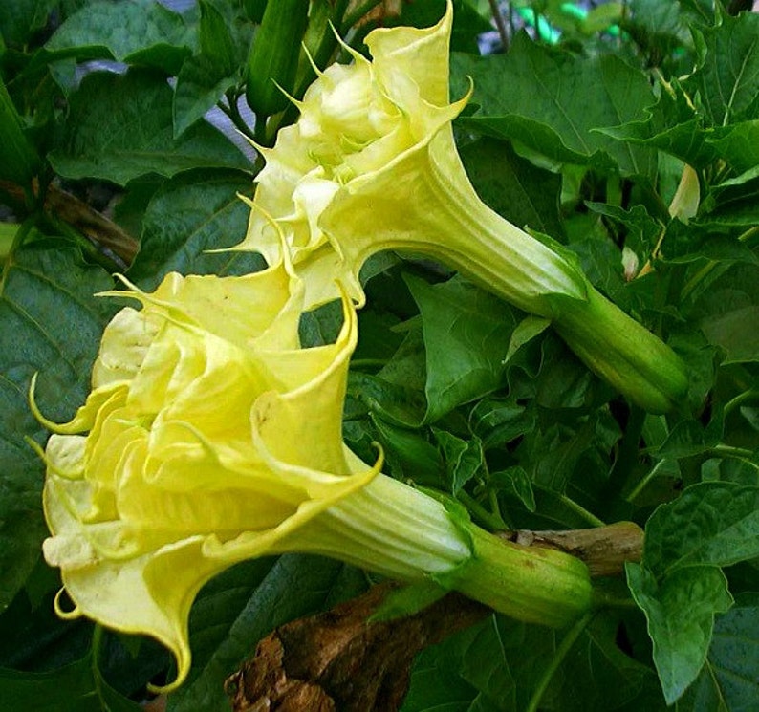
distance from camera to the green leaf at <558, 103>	516 millimeters
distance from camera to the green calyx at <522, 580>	418 millimeters
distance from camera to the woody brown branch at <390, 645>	427 millimeters
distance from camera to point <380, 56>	415 millimeters
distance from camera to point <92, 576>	374 millimeters
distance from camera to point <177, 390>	359 millimeters
